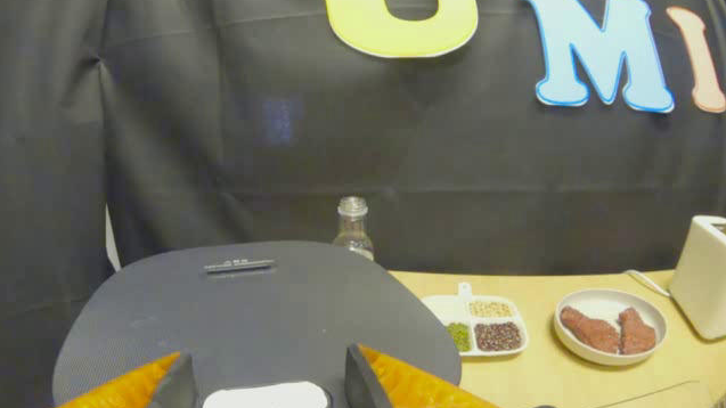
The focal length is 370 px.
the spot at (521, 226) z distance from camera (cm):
75
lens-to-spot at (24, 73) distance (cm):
47
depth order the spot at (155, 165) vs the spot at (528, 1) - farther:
spot at (155, 165)
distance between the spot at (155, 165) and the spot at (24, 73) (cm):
41
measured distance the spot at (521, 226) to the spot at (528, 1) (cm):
54
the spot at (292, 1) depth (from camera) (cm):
65
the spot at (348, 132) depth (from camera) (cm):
70
